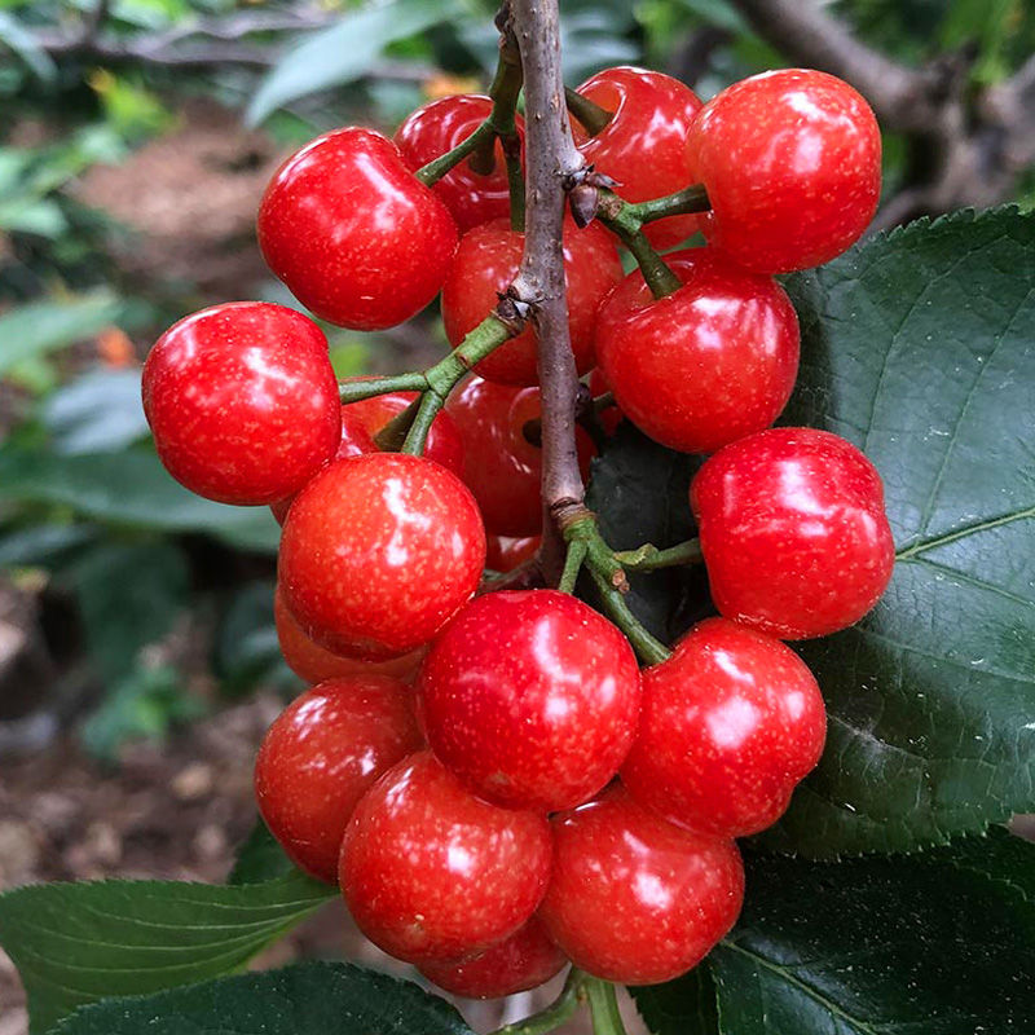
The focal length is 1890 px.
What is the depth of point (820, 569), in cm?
17.3
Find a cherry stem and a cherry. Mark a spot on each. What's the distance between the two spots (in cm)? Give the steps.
Cherry stem: pixel (660, 556), depth: about 18.1 cm
Cherry: pixel (529, 699), depth: about 16.7 cm
Offset across the image: about 1.8 cm
Depth offset = 18.1 - 16.7 = 1.4 cm
Distance = sqrt(offset across the image^2 + depth offset^2) = sqrt(1.8^2 + 1.4^2) = 2.3 cm
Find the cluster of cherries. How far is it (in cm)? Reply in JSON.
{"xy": [538, 688], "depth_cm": 16.7}
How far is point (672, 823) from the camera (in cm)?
18.1
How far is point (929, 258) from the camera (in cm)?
19.7
